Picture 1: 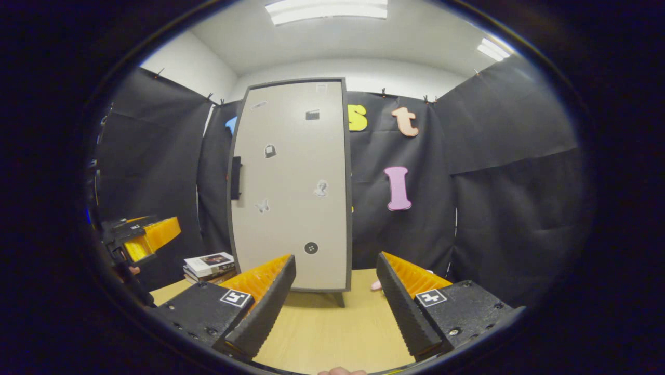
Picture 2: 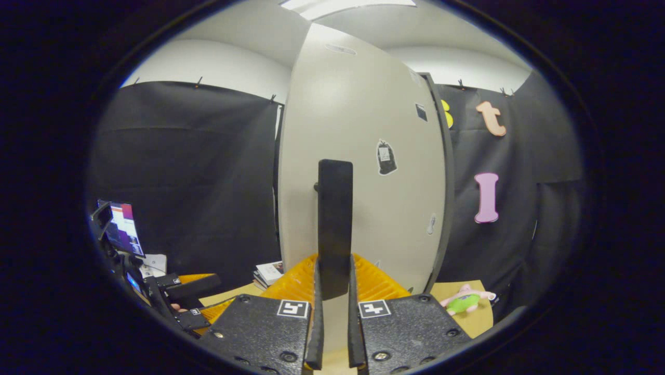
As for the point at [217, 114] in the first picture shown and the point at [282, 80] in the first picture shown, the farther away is the point at [217, 114] in the first picture shown.
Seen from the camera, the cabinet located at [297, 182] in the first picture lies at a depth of 0.477 metres.
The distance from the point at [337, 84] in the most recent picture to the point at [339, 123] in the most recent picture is 0.063 metres.
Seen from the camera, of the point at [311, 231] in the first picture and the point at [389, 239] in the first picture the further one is the point at [389, 239] in the first picture.
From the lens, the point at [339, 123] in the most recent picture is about 0.161 metres away.
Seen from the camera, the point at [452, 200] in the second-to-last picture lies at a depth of 0.972 metres.
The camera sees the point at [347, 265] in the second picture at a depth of 0.127 metres.
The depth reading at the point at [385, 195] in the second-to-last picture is 1.011 metres.
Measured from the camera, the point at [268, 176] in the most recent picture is 0.633 metres away.
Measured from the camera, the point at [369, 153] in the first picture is 1.063 metres away.
